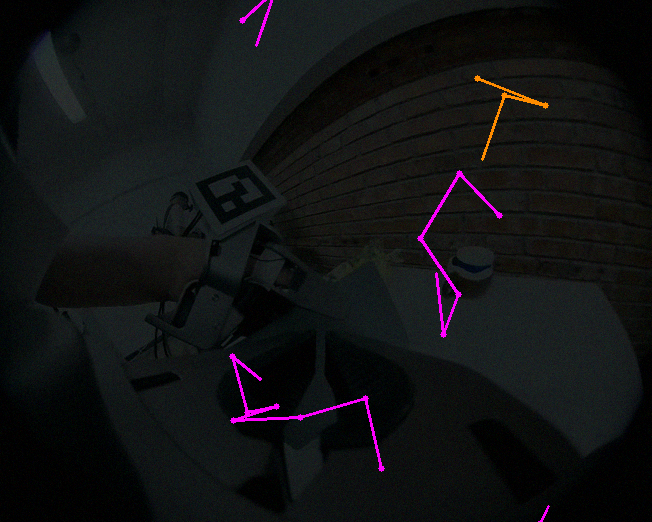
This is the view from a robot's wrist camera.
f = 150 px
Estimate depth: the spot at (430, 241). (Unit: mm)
approx. 444 mm
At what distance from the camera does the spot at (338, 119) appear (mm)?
approx. 466 mm
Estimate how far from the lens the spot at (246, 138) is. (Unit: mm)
approx. 694 mm
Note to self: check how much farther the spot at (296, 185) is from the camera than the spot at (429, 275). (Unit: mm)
approx. 440 mm
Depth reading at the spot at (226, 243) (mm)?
approx. 98 mm
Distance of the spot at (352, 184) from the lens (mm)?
approx. 566 mm
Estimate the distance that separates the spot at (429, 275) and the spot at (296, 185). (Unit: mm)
approx. 751 mm
